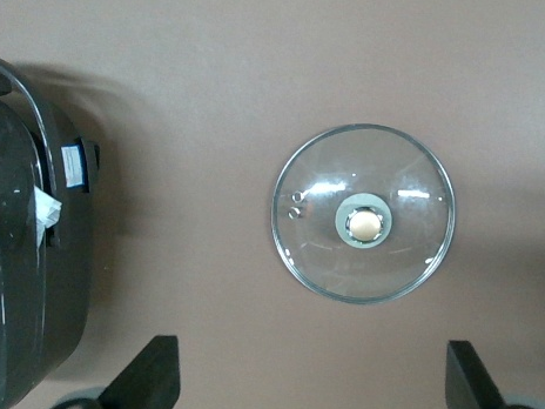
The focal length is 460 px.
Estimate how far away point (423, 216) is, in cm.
60.6
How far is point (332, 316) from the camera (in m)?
0.622
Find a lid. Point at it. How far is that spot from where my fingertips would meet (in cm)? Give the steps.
Where the fingertips would meet: pixel (313, 365), depth ≈ 16.4 cm
Lid: pixel (363, 214), depth ≈ 54.1 cm
Ahead = object depth - fingertip depth = 54.1 - 16.4 = 37.7 cm
Right of the fingertips ≈ 3.6 cm
Down from the fingertips ≈ -3.7 cm
Straight-line distance = sqrt(ahead^2 + right^2 + down^2) = sqrt(37.7^2 + 3.6^2 + (-3.7)^2) = 38.1 cm
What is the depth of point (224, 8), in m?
0.563
